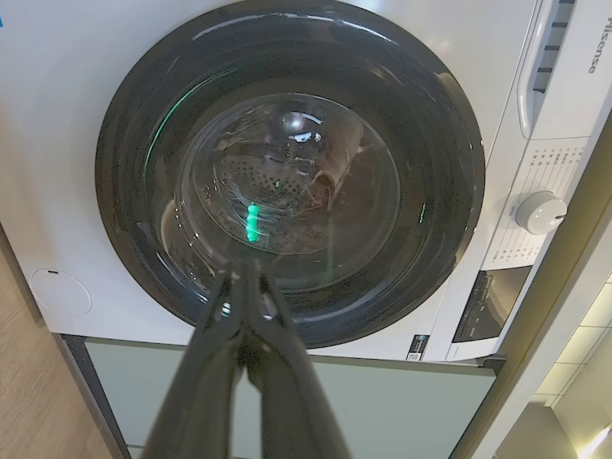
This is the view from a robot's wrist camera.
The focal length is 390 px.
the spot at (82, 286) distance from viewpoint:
63 cm
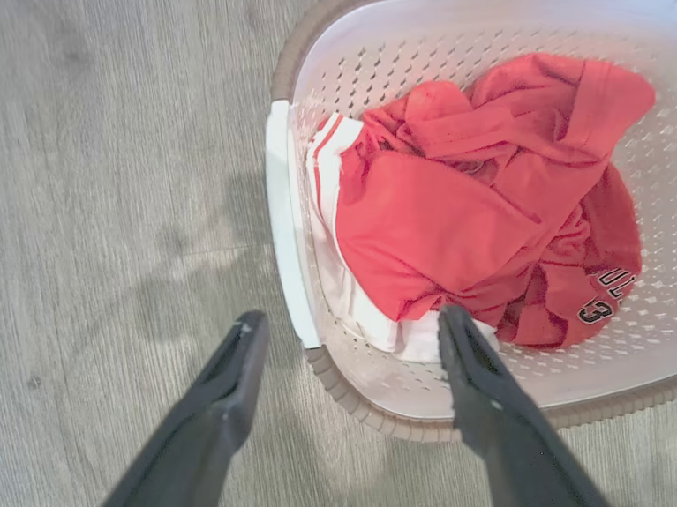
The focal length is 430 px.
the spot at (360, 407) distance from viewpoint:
22 cm
